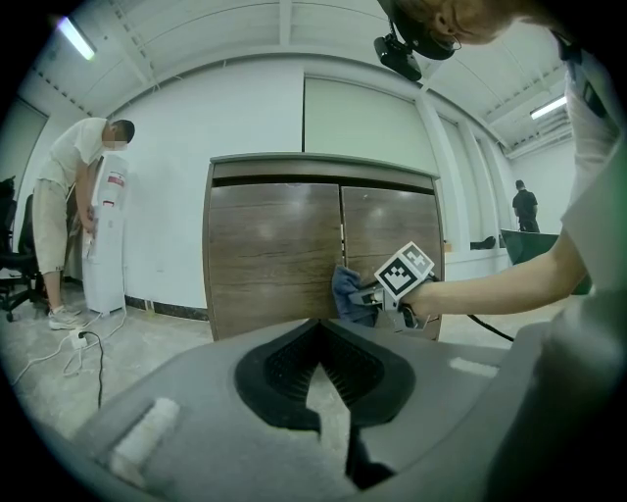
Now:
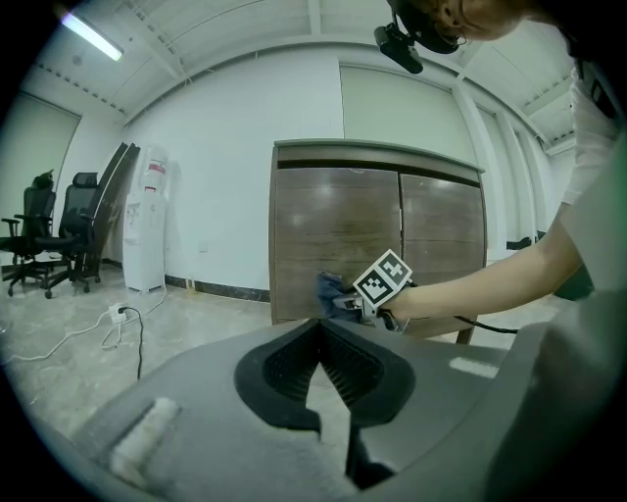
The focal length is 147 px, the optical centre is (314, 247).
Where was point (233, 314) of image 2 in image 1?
[191, 337]
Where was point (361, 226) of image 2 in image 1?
[297, 246]
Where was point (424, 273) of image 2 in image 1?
hidden
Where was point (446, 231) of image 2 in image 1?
[396, 244]
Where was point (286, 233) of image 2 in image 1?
[220, 256]
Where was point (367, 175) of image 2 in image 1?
[305, 189]
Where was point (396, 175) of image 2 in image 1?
[337, 188]
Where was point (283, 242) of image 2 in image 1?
[217, 266]
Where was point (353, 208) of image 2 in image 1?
[288, 226]
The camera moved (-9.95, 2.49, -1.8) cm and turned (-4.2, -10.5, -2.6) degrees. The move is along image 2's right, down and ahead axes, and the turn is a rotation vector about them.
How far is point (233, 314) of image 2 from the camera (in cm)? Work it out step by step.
In image 1: (191, 337)
Lens distortion: too large to triangulate
Estimated depth ≈ 77.1 cm
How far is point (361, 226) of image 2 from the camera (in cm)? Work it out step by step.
In image 1: (297, 246)
Lens distortion: small
Without the rotation = (297, 246) rotated by (4.2, 10.5, 2.6) degrees = (324, 235)
Shift in x = 324 − 361 = -37 px
Pixels from centre = 324 − 314 = 10 px
Depth = (focal length × move right − pixels from centre × move ahead) / shift = (147 × (-9.95) − 10 × (-1.8)) / (-37) = (-1462.65 − (-18)) / (-37) = -1444.65 / (-37) = 39.0 cm
